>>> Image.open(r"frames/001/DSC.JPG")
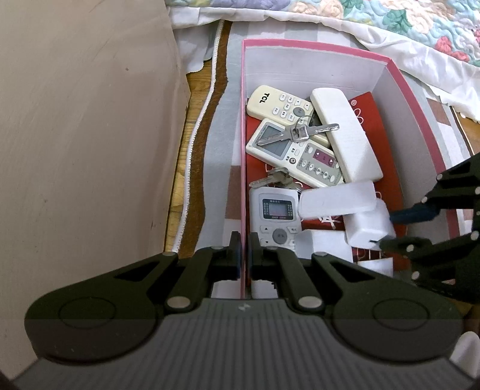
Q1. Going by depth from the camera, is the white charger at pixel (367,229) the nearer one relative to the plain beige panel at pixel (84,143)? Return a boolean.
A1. false

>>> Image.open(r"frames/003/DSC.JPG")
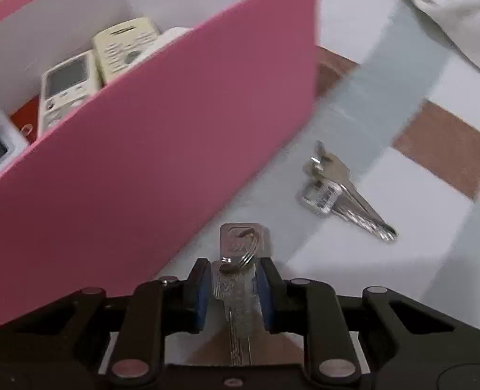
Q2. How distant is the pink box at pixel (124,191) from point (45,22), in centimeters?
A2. 21.1

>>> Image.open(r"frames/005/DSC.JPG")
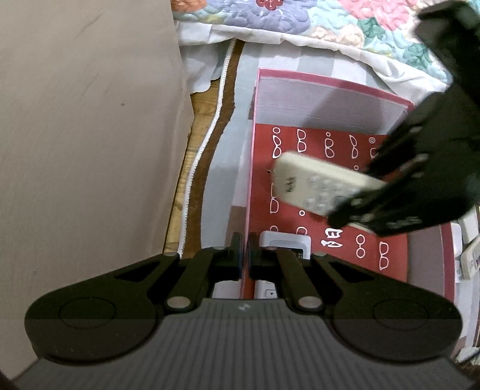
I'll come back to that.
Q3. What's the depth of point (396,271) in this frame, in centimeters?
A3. 20.1

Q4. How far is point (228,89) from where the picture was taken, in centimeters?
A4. 33.9

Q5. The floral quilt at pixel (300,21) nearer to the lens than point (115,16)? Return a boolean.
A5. false

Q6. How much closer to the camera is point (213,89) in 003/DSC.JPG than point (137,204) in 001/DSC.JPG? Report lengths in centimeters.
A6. 5.9

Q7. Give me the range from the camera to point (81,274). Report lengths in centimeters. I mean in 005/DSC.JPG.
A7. 10.3

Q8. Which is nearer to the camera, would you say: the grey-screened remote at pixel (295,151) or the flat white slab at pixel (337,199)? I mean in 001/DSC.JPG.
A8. flat white slab

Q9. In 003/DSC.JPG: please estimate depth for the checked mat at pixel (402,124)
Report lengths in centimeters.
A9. 22.2

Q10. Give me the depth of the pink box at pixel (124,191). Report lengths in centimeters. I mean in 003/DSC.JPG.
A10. 11.9

